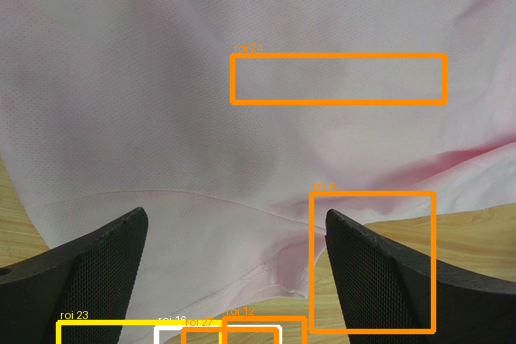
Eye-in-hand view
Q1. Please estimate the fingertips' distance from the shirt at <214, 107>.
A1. approx. 5.9 centimeters

